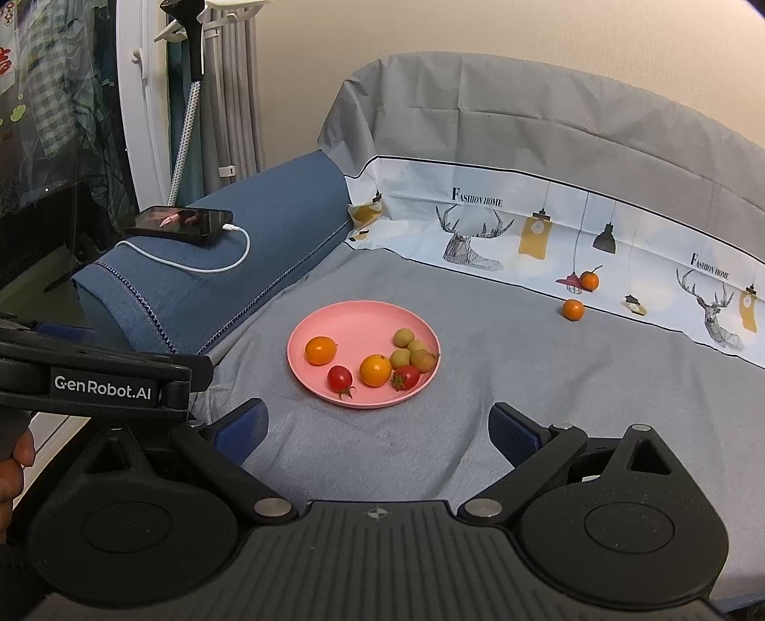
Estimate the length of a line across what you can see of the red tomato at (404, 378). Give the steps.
True size: about 3.6 cm
Endpoints: (392, 384), (419, 371)
Size in the image = sqrt((419 - 392)^2 + (384 - 371)^2) = 30 px
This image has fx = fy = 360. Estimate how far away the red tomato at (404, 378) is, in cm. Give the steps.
Distance from the camera = focal length * true size / size in the image = 360 * 3.6 / 30 = 43.2 cm
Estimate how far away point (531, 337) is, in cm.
52.0
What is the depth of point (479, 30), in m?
0.663
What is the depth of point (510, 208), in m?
0.704
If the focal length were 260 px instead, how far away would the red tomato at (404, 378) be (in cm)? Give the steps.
Distance from the camera = focal length * true size / size in the image = 260 * 3.6 / 30 = 31.2 cm
